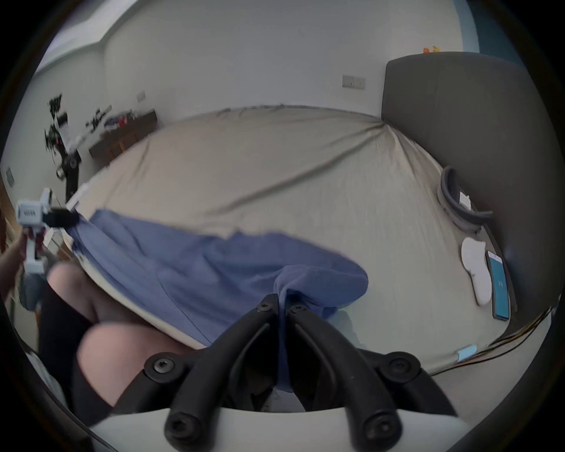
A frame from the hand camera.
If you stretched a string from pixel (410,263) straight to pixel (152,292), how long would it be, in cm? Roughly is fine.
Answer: 37 centimetres
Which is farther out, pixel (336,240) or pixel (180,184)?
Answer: pixel (180,184)
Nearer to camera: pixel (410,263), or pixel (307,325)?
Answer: pixel (307,325)
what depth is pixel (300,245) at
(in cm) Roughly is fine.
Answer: 22 centimetres
